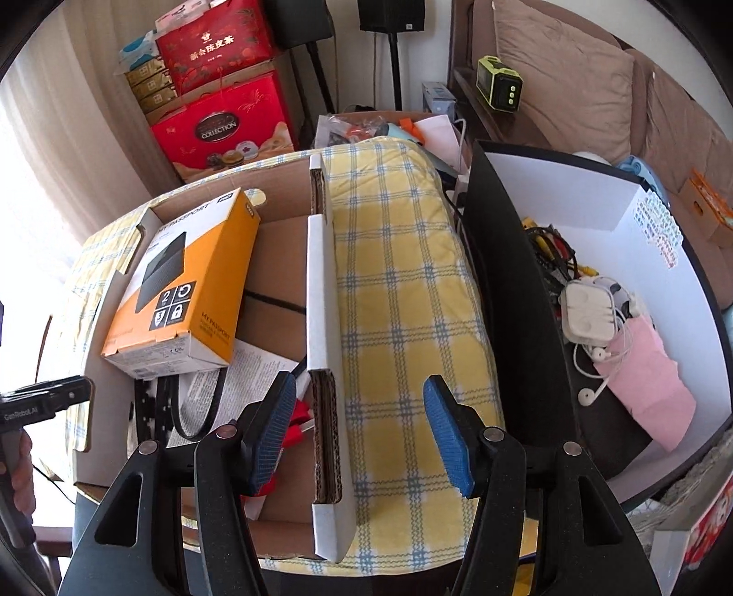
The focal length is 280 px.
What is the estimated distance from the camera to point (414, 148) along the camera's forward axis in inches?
11.84

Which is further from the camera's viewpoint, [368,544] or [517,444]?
[368,544]

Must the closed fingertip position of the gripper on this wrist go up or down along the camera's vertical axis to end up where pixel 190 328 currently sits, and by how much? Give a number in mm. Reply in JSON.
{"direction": "up", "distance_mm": 24}

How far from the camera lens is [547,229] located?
250mm

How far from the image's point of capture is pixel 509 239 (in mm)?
190

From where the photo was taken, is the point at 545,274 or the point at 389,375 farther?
the point at 545,274

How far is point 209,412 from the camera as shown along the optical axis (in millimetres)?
137

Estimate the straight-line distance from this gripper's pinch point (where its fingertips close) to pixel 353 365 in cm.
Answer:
4.6

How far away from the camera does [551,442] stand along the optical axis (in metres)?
0.12

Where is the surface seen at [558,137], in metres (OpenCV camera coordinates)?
(0.521, -0.440, 0.506)

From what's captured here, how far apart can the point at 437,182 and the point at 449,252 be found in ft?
0.37

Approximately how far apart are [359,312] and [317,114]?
2.998ft

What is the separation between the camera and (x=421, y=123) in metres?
0.61

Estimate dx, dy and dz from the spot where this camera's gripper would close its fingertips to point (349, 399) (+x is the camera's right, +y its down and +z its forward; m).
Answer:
(-0.007, 0.020, 0.035)

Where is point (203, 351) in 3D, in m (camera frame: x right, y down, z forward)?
(-0.084, 0.025, 0.133)

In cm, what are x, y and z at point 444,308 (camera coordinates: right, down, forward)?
(5.7, 0.3, 18.7)

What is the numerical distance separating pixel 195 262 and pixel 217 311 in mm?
36

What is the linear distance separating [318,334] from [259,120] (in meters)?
0.62

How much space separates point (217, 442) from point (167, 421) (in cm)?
12.5

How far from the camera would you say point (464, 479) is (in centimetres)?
6.5

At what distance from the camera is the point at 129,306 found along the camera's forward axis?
149 millimetres

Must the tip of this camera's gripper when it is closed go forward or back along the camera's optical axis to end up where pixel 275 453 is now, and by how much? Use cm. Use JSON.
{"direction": "back", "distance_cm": 4.6}

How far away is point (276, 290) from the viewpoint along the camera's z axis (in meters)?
0.21

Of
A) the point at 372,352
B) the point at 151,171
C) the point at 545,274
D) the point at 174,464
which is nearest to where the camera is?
the point at 174,464

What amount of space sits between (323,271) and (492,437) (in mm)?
103

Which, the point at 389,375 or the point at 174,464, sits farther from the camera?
the point at 389,375

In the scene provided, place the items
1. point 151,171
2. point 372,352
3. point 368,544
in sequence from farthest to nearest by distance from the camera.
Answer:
point 151,171, point 372,352, point 368,544
